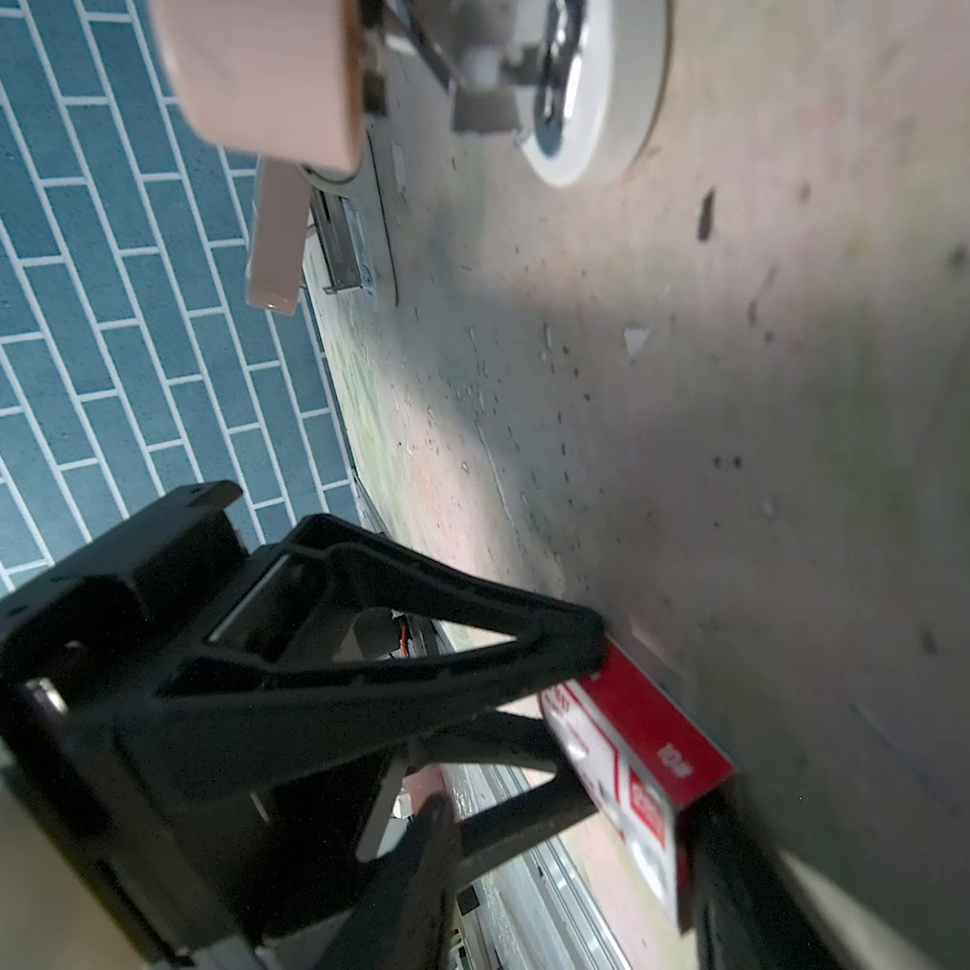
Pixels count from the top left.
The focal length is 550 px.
To have my jaws aim straight at the stapler located at (x=596, y=111), which way in my camera view: up or down? Answer in a sentence.
Answer: It's up.
Exercise: find the lateral displacement from the fingertips to the stapler located at (x=596, y=111). Tell me briefly.
Answer: Around 0.2 inches right.
From the tips of the fingers, how far forward along the approach axis is the stapler located at (x=596, y=111)? Tell me briefly.
Answer: Roughly 0.6 inches ahead of the tips.
